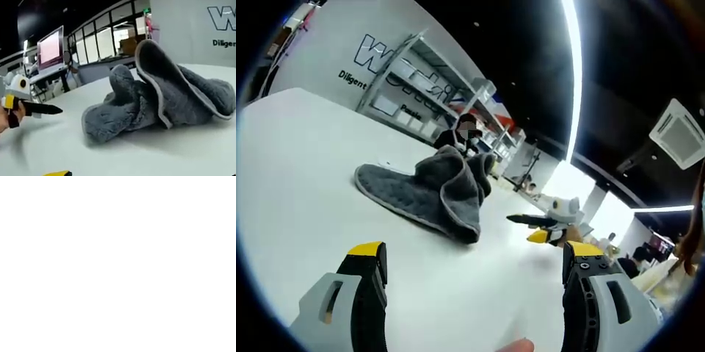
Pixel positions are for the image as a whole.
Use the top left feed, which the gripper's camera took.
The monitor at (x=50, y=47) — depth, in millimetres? 828 millimetres or so.
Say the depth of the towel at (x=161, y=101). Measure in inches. It's about 7.1 inches away.
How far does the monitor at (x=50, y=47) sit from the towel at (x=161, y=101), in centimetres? About 86.8 centimetres, straight-line.
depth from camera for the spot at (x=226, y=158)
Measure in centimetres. Roughly 12.9 centimetres from the viewpoint.
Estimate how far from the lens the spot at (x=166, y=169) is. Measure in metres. I'd estimate 0.150 metres.
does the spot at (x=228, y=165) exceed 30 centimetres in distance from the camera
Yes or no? no
